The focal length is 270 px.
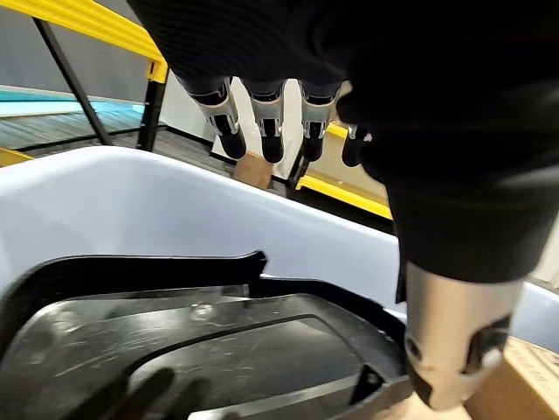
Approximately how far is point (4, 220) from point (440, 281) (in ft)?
0.60

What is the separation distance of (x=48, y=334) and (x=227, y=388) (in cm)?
9.4

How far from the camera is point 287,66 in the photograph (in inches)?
2.95

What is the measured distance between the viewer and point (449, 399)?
0.08 metres

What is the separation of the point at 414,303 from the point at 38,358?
165mm

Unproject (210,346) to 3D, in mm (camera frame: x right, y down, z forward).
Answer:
(-45, 73, 165)

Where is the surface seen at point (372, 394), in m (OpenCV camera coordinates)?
(0.042, 0.081, 0.131)

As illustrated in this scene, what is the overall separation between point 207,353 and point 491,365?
0.14 meters

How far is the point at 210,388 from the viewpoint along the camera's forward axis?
143 mm

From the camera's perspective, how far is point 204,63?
0.266 ft

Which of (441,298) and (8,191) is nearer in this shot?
(441,298)

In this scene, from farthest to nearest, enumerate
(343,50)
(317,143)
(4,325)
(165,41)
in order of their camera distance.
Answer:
(317,143), (4,325), (165,41), (343,50)

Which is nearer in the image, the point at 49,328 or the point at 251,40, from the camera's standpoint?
the point at 251,40

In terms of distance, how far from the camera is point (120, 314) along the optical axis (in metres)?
0.16

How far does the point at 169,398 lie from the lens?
5.16 inches

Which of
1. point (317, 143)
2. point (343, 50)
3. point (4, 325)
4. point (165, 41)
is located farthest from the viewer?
point (317, 143)

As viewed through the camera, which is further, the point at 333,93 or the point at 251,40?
the point at 333,93

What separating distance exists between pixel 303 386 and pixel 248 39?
0.571ft

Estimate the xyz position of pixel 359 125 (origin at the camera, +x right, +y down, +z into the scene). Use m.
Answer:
(0.017, -0.023, 0.062)

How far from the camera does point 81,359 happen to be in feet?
0.44

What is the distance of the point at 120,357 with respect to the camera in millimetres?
141

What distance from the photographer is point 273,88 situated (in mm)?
136
